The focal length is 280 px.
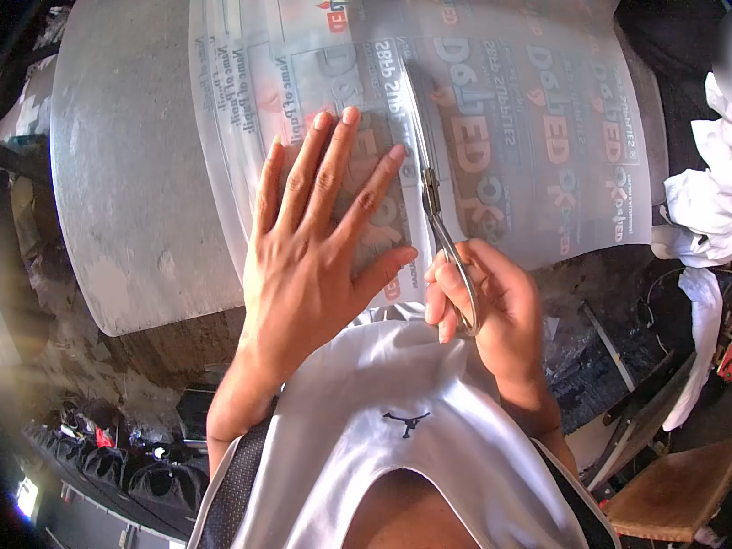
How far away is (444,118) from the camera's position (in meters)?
0.199

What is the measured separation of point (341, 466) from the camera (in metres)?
0.226

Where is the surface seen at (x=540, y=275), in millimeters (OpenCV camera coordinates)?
(774, 9, 1091)

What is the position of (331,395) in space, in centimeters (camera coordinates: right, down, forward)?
(-4.5, 15.1, 33.1)

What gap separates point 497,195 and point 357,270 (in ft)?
0.461

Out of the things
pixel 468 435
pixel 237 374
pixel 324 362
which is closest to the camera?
pixel 237 374

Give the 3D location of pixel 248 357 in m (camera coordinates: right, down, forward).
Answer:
(-0.102, 0.071, 0.221)

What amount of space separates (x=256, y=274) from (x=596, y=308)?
1.748 meters

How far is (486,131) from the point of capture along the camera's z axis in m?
0.202

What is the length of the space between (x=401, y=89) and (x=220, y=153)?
0.503 ft

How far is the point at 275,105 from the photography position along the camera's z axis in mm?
183

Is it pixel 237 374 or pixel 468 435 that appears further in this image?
pixel 468 435

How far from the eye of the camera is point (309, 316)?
0.681 feet

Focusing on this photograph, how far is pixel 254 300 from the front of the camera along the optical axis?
0.214 m

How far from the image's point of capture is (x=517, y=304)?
0.618 ft

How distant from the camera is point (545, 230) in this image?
240 millimetres

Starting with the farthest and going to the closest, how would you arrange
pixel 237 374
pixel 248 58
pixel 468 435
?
pixel 468 435 > pixel 237 374 > pixel 248 58

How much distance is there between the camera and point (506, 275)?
19.4 cm

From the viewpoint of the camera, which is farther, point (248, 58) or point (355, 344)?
point (355, 344)

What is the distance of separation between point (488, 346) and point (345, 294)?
0.116 metres

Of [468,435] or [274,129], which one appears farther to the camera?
[468,435]

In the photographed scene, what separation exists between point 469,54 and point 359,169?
14.4 cm

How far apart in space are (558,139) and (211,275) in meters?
0.352
